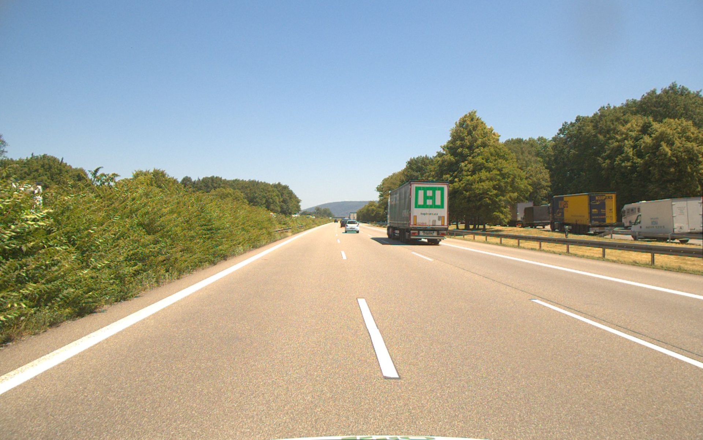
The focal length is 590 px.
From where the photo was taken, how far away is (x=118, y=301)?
1094 centimetres

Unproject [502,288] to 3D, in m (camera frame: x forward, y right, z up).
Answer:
(13.78, 3.40, -1.59)

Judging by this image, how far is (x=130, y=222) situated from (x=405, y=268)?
31.0ft

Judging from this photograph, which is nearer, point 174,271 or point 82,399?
point 82,399

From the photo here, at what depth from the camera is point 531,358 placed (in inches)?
264

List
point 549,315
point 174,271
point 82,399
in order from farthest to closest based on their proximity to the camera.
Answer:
point 174,271 > point 549,315 > point 82,399

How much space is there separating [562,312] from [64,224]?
29.6 ft

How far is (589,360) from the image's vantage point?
662 centimetres

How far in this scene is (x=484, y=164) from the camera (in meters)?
78.2

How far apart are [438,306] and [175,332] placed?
476 centimetres

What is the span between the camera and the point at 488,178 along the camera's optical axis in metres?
77.3

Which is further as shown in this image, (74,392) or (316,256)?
(316,256)

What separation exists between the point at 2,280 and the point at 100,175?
788 centimetres

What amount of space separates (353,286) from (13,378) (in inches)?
343

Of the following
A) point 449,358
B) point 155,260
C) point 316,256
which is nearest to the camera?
point 449,358

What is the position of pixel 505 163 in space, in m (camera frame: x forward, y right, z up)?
(78.76, 19.74, 6.70)

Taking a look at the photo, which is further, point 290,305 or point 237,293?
point 237,293

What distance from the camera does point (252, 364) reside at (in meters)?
6.31

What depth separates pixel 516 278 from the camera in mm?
16245

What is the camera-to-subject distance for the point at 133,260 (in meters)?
12.7

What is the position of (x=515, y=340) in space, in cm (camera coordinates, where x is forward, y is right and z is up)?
(764, 204, -153)

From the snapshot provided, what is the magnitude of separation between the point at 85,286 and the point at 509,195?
72561 millimetres

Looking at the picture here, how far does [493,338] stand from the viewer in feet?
25.8
